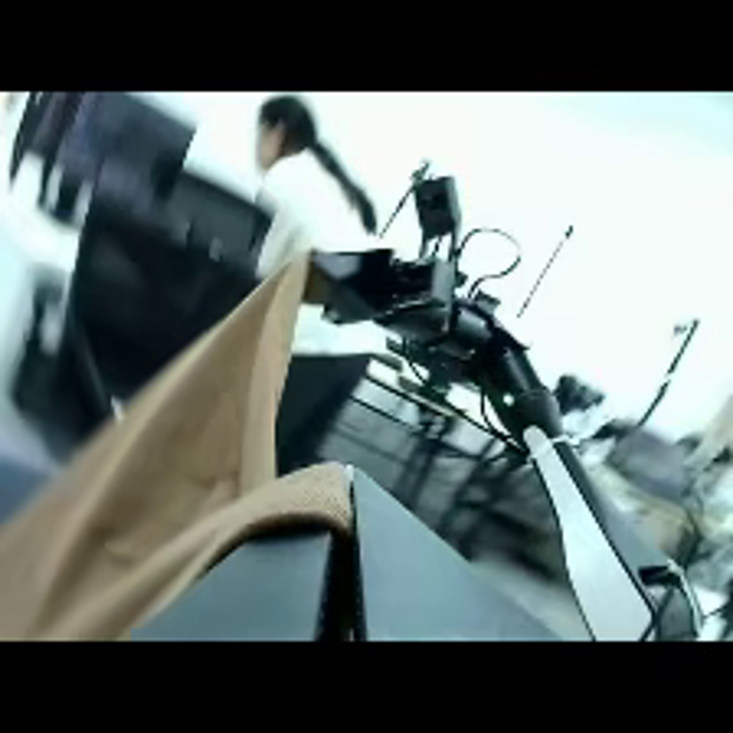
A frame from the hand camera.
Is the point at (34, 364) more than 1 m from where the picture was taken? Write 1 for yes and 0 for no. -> 1
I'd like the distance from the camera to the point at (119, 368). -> 2.17 m.
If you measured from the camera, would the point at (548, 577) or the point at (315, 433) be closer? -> The point at (315, 433).
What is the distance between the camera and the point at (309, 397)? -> 2.28 m.
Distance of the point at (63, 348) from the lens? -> 2.07 m.
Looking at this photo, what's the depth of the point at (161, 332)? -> 2.16 m.
